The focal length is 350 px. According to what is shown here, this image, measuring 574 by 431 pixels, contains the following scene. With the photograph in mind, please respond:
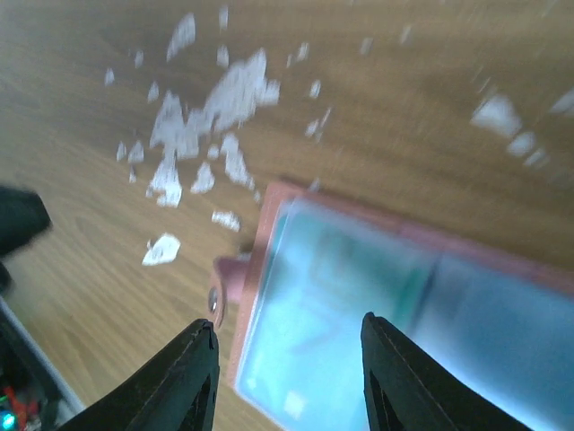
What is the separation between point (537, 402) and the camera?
4.05 inches

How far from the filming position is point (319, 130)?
0.14 m

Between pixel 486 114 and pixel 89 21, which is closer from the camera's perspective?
pixel 486 114

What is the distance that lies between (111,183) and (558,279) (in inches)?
9.47

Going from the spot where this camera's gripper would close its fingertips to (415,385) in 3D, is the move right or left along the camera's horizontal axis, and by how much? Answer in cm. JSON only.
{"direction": "right", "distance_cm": 2.2}

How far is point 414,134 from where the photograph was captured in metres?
0.12

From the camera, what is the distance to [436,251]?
0.390 ft

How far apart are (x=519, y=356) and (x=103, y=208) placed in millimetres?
243

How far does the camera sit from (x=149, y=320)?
21.4cm

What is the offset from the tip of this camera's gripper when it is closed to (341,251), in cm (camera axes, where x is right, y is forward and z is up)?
(1.9, 3.7, 2.0)

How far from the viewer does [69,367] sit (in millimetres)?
275

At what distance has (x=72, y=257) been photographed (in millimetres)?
267

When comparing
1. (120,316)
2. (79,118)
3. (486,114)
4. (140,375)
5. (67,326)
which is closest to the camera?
(140,375)

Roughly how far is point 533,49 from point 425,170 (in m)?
0.05

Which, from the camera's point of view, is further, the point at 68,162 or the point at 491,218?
the point at 68,162

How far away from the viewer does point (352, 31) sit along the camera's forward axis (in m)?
0.14

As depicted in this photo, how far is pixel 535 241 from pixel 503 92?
47mm

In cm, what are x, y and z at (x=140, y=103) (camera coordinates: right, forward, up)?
(-9.1, 21.3, 6.9)

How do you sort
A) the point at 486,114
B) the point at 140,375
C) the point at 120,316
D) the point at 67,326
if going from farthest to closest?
the point at 67,326
the point at 120,316
the point at 486,114
the point at 140,375

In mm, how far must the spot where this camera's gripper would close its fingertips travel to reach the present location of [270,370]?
66

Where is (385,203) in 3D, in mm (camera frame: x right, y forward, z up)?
(36, 131, 5)

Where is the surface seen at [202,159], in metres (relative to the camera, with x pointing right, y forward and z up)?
(-0.045, 0.184, 0.030)

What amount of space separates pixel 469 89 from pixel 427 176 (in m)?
0.03

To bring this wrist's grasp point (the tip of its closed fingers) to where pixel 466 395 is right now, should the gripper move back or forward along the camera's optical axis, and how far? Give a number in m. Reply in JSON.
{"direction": "back", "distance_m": 0.040}

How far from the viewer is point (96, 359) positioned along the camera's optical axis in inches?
9.91

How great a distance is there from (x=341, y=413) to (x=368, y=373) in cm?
5.4
